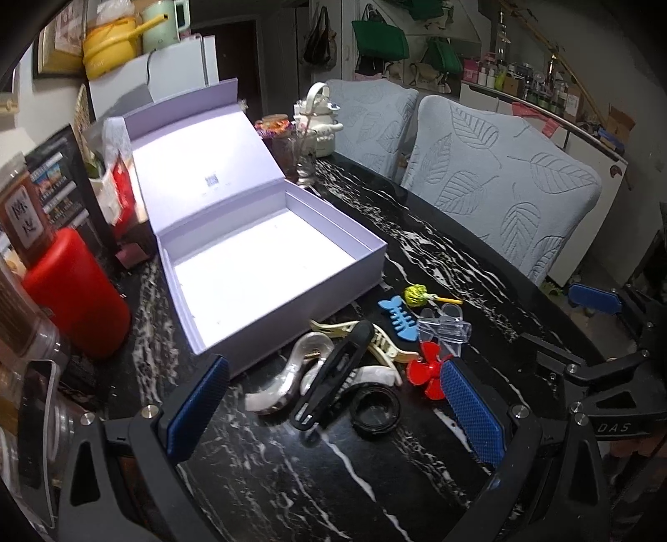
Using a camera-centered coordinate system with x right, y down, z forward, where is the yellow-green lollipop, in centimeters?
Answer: (9.5, 1.3, 26.6)
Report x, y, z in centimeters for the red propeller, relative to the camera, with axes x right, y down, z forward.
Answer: (8.3, 7.7, 20.1)
